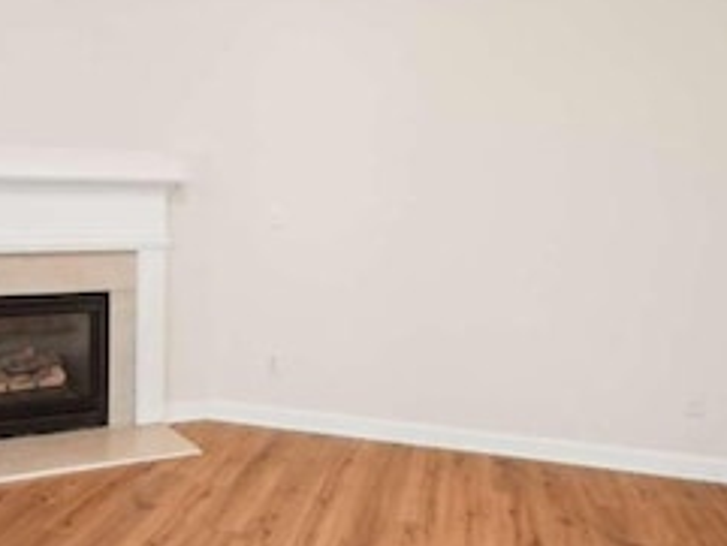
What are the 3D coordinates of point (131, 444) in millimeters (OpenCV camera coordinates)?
(-1213, 867, 3894)

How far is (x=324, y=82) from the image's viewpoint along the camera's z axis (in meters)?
4.17

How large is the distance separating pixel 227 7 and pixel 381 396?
2.30 meters

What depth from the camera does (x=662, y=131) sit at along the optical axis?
13.1 feet

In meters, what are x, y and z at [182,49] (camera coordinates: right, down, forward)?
(-1.04, -1.27, 4.13)

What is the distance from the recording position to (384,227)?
4.23m

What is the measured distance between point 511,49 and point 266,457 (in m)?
2.40

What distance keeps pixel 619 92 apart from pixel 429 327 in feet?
4.95

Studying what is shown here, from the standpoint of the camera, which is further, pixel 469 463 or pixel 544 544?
pixel 469 463

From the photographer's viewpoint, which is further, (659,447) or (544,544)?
(659,447)

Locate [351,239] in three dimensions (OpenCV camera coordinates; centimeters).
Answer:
(-11, -20, 426)

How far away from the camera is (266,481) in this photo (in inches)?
144

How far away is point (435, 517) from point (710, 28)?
8.53 feet

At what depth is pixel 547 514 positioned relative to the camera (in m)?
3.58

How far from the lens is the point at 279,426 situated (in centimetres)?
439

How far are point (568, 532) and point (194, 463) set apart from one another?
65.3 inches

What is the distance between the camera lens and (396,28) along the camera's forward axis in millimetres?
4089

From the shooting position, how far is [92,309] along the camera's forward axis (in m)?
4.04

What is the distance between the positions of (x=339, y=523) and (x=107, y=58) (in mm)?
2705

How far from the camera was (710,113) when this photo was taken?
397 cm

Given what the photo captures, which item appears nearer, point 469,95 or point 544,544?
point 544,544
